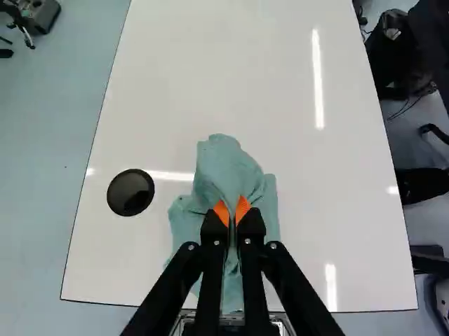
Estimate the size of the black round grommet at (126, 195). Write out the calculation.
Real size ≈ 8.8 cm
Edge pixels: (112, 210), (148, 174)
Size in pixels = √((148 − 112)² + (210 − 174)²) = 51 px
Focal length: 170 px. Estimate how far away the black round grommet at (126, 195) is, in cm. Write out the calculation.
Distance = focal length × real size ÷ size in pixels = 170 × 8.8 ÷ 51 = 29.3 cm
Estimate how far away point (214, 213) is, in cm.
15.7
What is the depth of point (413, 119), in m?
1.222
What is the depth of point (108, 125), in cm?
34.6
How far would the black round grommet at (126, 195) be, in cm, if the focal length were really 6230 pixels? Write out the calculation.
Distance = focal length × real size ÷ size in pixels = 6230 × 8.8 ÷ 51 = 1075.0 cm
